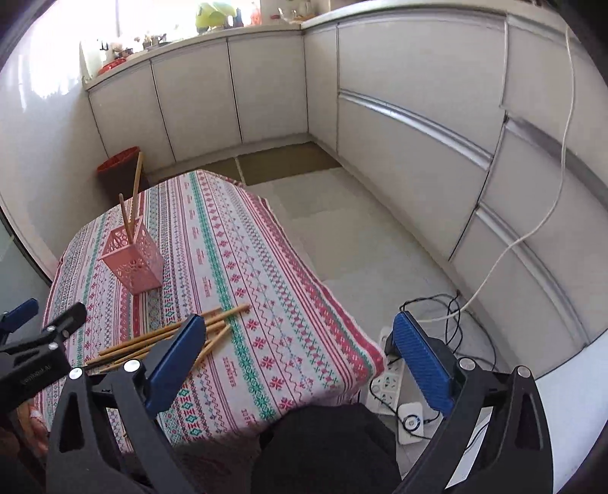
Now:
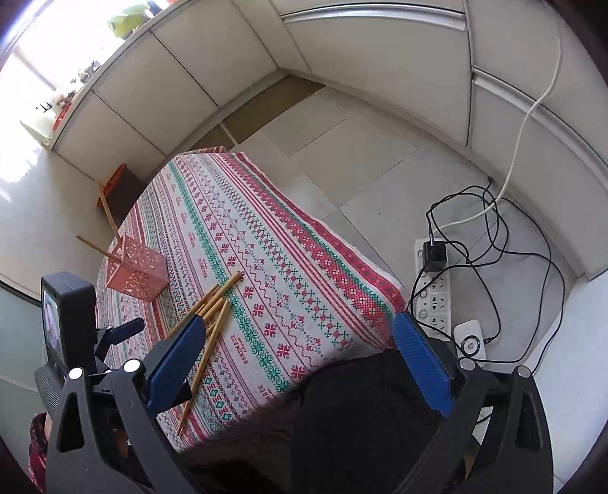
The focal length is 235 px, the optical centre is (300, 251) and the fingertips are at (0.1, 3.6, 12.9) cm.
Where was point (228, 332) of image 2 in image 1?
[221, 354]
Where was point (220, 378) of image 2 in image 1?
[199, 393]
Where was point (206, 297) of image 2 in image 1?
[204, 315]
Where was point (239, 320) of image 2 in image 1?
[236, 346]
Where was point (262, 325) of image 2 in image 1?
[260, 357]
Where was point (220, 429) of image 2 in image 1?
[182, 443]
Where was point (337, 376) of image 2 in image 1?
[317, 413]
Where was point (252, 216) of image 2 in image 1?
[270, 261]
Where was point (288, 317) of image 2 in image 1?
[287, 356]
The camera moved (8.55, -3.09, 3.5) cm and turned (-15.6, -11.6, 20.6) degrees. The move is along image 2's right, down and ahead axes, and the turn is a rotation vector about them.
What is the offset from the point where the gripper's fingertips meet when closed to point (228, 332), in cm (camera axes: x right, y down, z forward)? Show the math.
In image 1: (221, 354)
Lens distortion: large, but it has little effect on this depth
With the camera's turn undone = (221, 354) rotated by (15.6, 11.6, -20.6) degrees = (300, 294)
Disparity in x = 300 - 228 = 72 px
Pixels from centre = 300 - 300 = 0 px
Depth = (focal length × move right - pixels from centre × move ahead) / disparity = (235 × 8.55 - 0 × 3.5) / 72 = (2009.25 - 0) / 72 = 2009.25 / 72 = 27.9 cm
Right of the camera ≈ -9.1 cm
Down from the camera ≈ 10.4 cm
From the fingertips = (right, down, depth) - fingertips = (-9.1, 10.4, 27.9) - (0.1, 3.6, 12.9) = (-9.2, 6.8, 15.0) cm
Between the fingers? no
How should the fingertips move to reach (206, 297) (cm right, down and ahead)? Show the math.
In image 1: (204, 315)
Lens distortion: small
With the camera's turn undone = (204, 315) rotated by (15.6, 11.6, -20.6) degrees = (273, 268)
Disparity in x = 273 - 206 = 67 px
Pixels from centre = 273 - 300 = -27 px
Depth = (focal length × move right - pixels from centre × move ahead) / disparity = (235 × 8.55 - (-27) × 3.5) / 67 = (2009.25 - (-94.5)) / 67 = 2103.75 / 67 = 31.4 cm
Right of the camera ≈ -13.4 cm
Down from the camera ≈ 6.6 cm
From the fingertips = (right, down, depth) - fingertips = (-13.4, 6.6, 31.4) - (0.1, 3.6, 12.9) = (-13.5, 3.0, 18.5) cm
Between the fingers? no
